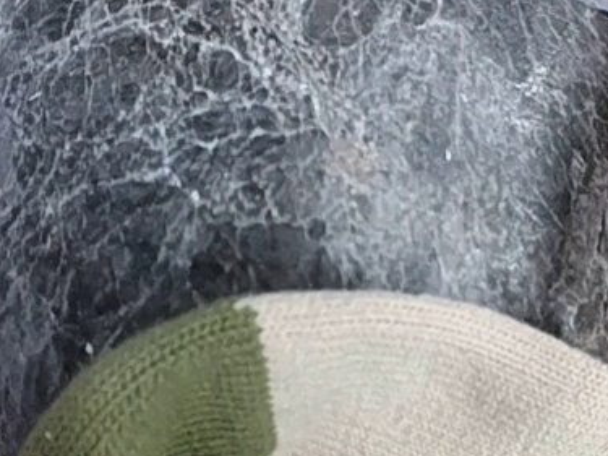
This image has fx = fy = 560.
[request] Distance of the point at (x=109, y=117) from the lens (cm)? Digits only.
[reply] 9.5
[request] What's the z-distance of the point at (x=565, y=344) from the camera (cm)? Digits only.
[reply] 9.4
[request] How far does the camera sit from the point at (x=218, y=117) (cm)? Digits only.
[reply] 9.7
